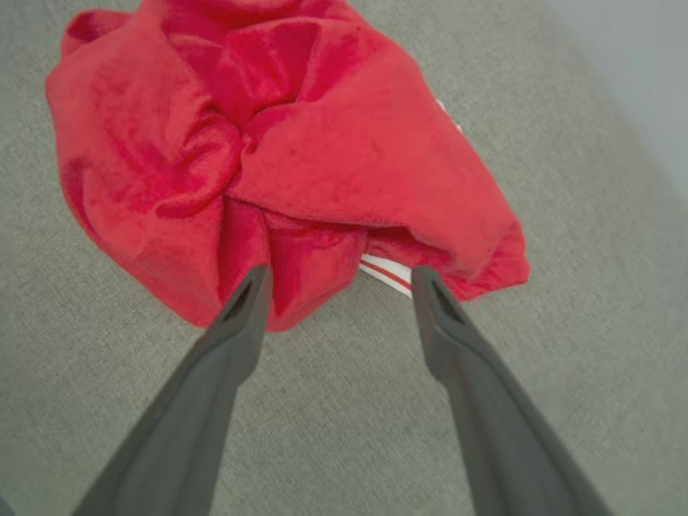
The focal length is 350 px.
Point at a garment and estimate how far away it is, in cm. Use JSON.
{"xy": [261, 145], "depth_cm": 13.1}
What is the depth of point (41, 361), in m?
0.18
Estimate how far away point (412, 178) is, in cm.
13.4
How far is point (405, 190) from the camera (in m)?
0.13
